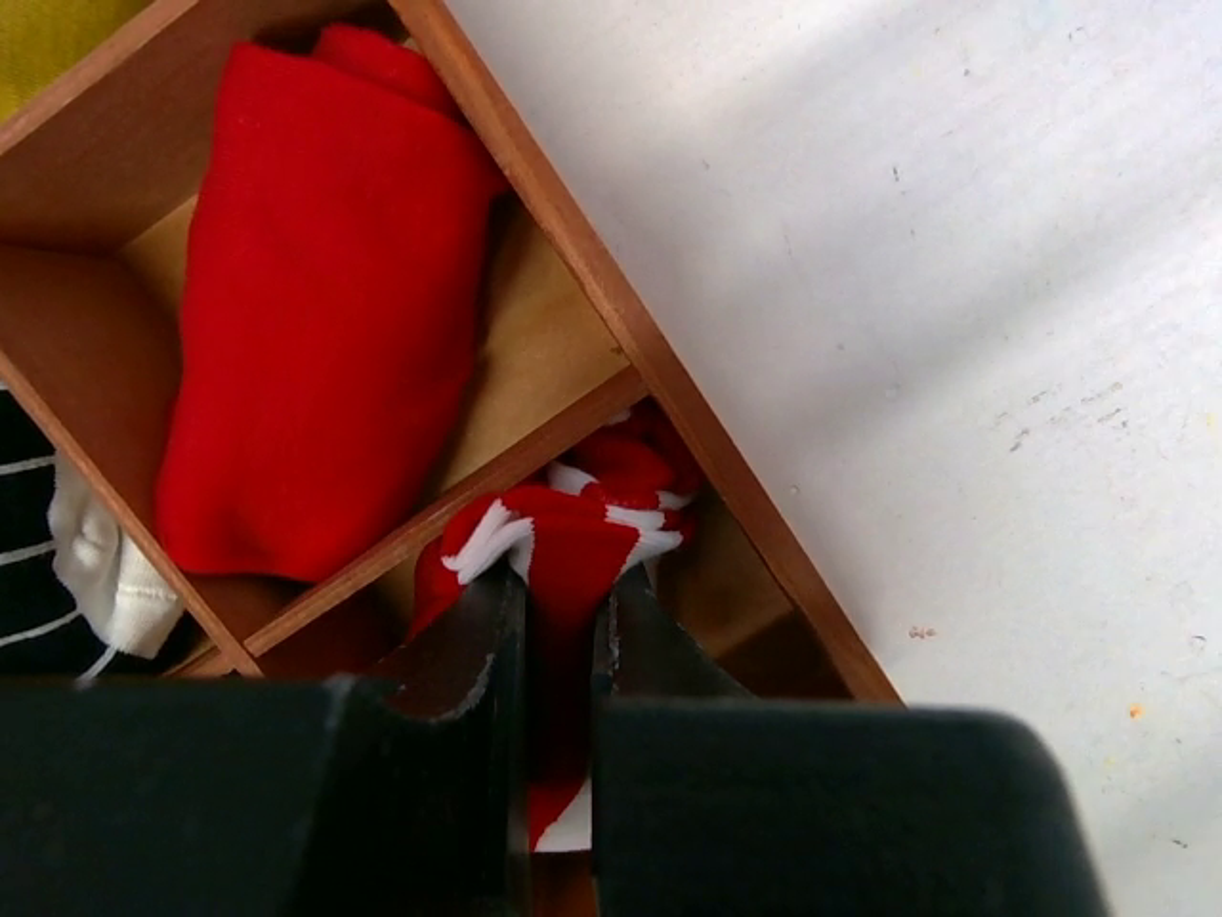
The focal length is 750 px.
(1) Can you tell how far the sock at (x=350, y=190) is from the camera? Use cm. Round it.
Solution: 11
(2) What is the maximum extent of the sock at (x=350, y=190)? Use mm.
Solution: 89
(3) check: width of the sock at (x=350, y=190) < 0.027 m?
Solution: no
